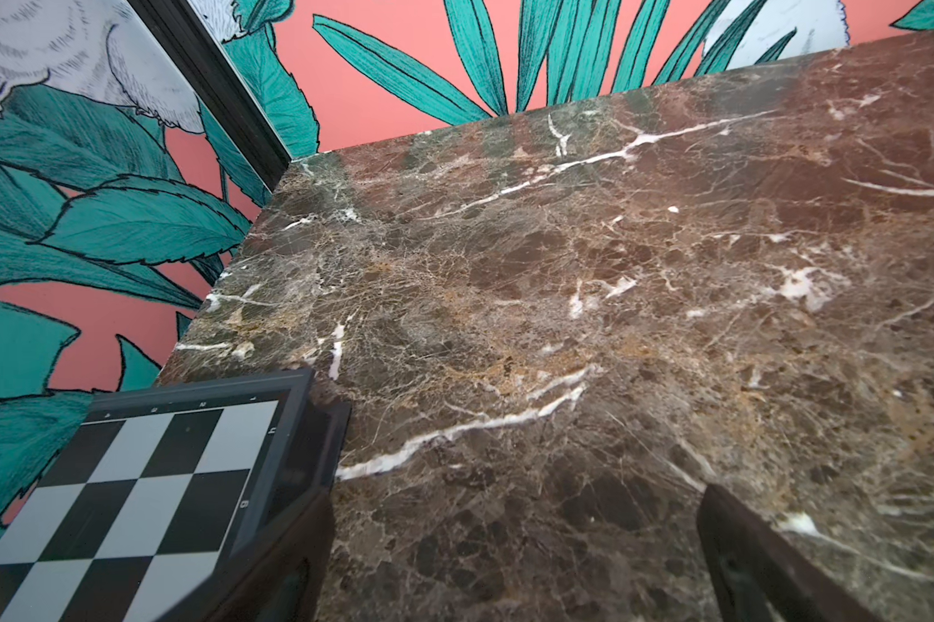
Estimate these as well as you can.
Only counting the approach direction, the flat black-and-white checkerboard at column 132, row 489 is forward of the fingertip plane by 4 centimetres.
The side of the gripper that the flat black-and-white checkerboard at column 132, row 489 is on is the left.
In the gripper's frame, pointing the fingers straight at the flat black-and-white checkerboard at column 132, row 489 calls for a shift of 16 centimetres to the left and 5 centimetres down.
